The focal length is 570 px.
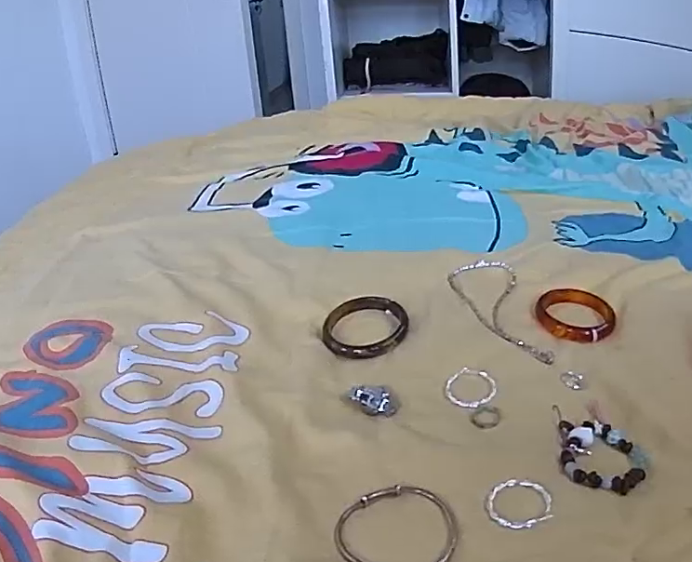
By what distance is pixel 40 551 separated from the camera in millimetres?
292

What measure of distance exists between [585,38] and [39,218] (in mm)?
1500

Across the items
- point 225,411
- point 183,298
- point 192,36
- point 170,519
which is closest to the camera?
point 170,519

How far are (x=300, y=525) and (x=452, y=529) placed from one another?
0.291 feet

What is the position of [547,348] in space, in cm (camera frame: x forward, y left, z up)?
(45.8, -16.9, -5.2)

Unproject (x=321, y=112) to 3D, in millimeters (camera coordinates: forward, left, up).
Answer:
(1292, 57, 397)

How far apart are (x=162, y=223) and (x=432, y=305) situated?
0.43 meters

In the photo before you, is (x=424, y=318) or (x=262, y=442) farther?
(x=424, y=318)

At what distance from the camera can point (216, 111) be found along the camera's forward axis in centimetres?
204.4

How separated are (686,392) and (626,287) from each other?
0.16 m

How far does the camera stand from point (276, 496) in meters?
0.33

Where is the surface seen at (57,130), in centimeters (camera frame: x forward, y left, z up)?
(213.9, 118.5, 69.6)

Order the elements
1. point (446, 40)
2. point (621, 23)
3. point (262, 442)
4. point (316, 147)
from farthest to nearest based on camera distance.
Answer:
point (446, 40), point (621, 23), point (316, 147), point (262, 442)

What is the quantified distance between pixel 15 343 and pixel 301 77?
1.70 meters

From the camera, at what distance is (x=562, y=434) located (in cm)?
36.4

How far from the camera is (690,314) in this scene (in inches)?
18.83

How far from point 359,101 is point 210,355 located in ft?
3.14

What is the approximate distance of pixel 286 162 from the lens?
3.247 ft

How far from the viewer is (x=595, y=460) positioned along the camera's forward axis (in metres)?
0.34

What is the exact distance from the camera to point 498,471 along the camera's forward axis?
34.0 cm

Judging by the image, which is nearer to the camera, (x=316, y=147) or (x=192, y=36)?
(x=316, y=147)

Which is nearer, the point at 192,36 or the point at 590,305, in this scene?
the point at 590,305

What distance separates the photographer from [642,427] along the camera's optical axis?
36.2 cm
